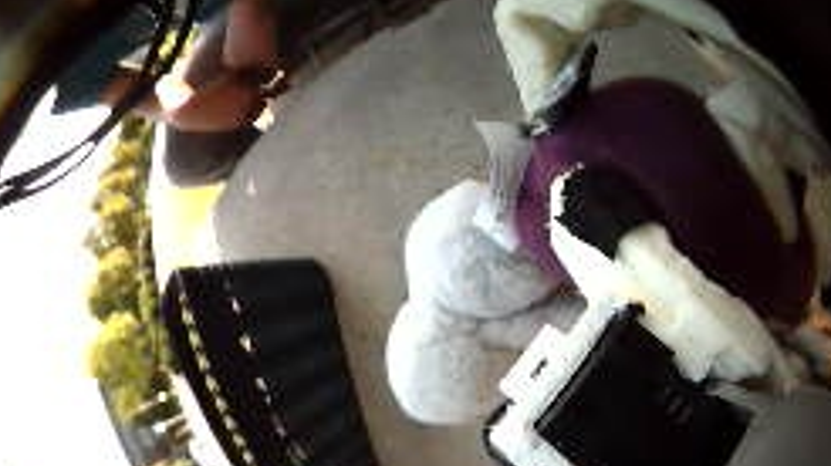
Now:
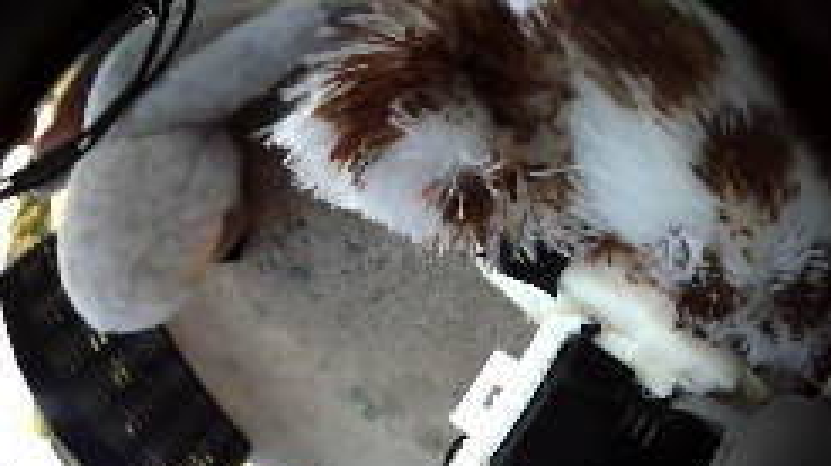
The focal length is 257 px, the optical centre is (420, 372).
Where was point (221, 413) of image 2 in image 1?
[370, 448]
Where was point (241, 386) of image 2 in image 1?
[413, 439]
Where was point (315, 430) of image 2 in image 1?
out of view
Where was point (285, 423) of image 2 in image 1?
out of view
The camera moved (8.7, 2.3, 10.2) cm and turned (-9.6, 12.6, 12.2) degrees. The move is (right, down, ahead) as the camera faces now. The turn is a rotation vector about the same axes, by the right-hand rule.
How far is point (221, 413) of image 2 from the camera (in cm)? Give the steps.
Same point in image 1: (370, 448)
Lens distortion: too large to triangulate
Depth ≈ 22.7 cm
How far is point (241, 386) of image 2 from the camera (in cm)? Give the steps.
Same point in image 1: (413, 439)
Lens distortion: too large to triangulate
Depth ≈ 18.4 cm
